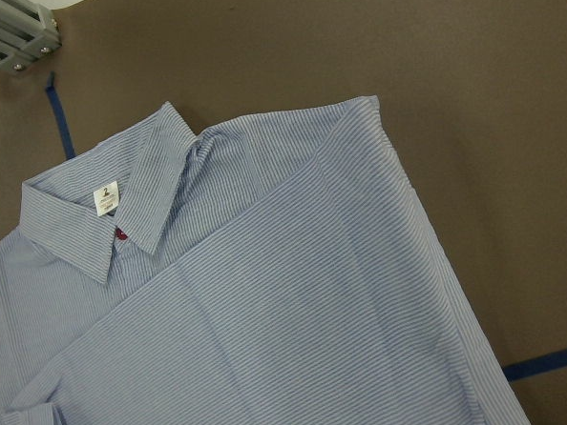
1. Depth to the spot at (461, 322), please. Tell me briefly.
It's about 27.7 centimeters away.
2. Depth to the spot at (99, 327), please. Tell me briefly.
It's about 37.0 centimeters away.
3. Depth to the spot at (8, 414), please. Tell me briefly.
It's about 39.1 centimeters away.
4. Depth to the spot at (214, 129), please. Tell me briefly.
It's about 34.8 centimeters away.
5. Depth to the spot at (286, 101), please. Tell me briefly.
It's about 33.5 centimeters away.
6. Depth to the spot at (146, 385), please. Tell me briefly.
It's about 35.3 centimeters away.
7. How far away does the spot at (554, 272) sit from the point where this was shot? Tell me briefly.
The depth is 27.7 centimeters.
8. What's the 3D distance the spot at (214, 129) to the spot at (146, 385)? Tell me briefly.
~21.2 centimeters
